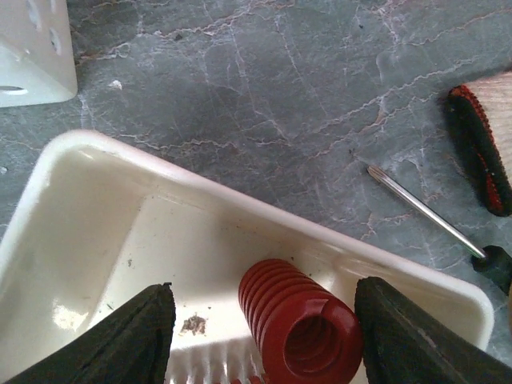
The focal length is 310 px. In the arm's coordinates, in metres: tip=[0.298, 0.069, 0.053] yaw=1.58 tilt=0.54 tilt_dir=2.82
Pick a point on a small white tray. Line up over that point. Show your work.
Small white tray: at (178, 231)
Where the gripper would land: (254, 294)
Offset right in the image ≈ -0.026 m
Offset up in the image ≈ 0.018 m
Image right, in the arm's axes = (cos(yaw), sin(yaw)) = (cos(1.58), sin(1.58)) = (-0.009, 1.000)
Image up, in the arm's axes = (-sin(yaw), cos(yaw)) = (-1.000, -0.009)
Move = offset right × image right + offset up × image up = -0.026 × (-0.009, 1.000) + 0.018 × (-1.000, -0.009) = (-0.018, -0.026) m
Target = tip + move = (0.298, 0.069) + (-0.018, -0.026) = (0.280, 0.043) m
Distance to move = √((-0.018)² + (-0.026)²) = 0.032 m
Lined up to begin with (within 0.02 m)? 0.032 ≥ 0.02, so no
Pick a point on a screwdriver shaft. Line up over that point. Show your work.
Screwdriver shaft: at (376, 172)
Where the gripper would land: (254, 294)
Offset right in the image ≈ 0.063 m
Offset up in the image ≈ 0.043 m
Image right, in the arm's axes = (cos(yaw), sin(yaw)) = (cos(1.58), sin(1.58)) = (-0.009, 1.000)
Image up, in the arm's axes = (-sin(yaw), cos(yaw)) = (-1.000, -0.009)
Move = offset right × image right + offset up × image up = 0.063 × (-0.009, 1.000) + 0.043 × (-1.000, -0.009) = (-0.044, 0.063) m
Target = tip + move = (0.298, 0.069) + (-0.044, 0.063) = (0.254, 0.132) m
Distance to move = √((-0.044)² + 0.063²) = 0.077 m
Lined up to begin with (within 0.02 m)? 0.077 ≥ 0.02, so no
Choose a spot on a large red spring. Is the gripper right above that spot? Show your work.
Large red spring: at (306, 332)
Where the gripper would land: (254, 294)
Offset right in the image ≈ 0.015 m
Offset up in the image ≈ -0.010 m
Image right, in the arm's axes = (cos(yaw), sin(yaw)) = (cos(1.58), sin(1.58)) = (-0.009, 1.000)
Image up, in the arm's axes = (-sin(yaw), cos(yaw)) = (-1.000, -0.009)
Move = offset right × image right + offset up × image up = 0.015 × (-0.009, 1.000) + (-0.010) × (-1.000, -0.009) = (0.010, 0.015) m
Target = tip + move = (0.298, 0.069) + (0.010, 0.015) = (0.308, 0.084) m
Distance to move = √(0.010² + 0.015²) = 0.018 m
Lined up (within 0.02 m)? 0.018 < 0.02, so yes
